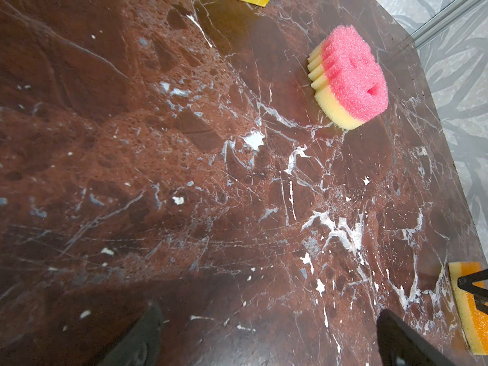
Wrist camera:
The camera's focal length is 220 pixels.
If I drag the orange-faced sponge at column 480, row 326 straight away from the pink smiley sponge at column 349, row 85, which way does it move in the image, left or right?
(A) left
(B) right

(B)

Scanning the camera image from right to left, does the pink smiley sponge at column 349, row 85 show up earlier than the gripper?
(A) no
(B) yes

(B)

